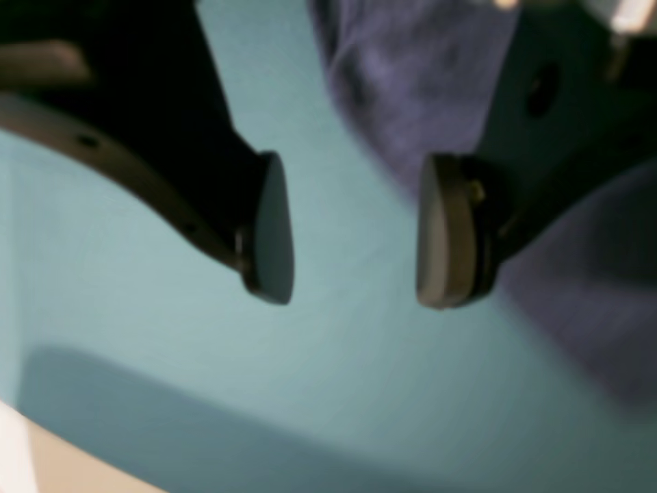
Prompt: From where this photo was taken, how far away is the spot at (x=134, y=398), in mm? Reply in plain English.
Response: The image puts the spot at (x=134, y=398) at a depth of 313 millimeters.

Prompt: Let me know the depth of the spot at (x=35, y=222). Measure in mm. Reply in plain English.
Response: Measured from the camera, the spot at (x=35, y=222) is 322 millimeters away.

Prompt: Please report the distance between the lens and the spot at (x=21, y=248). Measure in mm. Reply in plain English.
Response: The camera is separated from the spot at (x=21, y=248) by 334 millimeters.

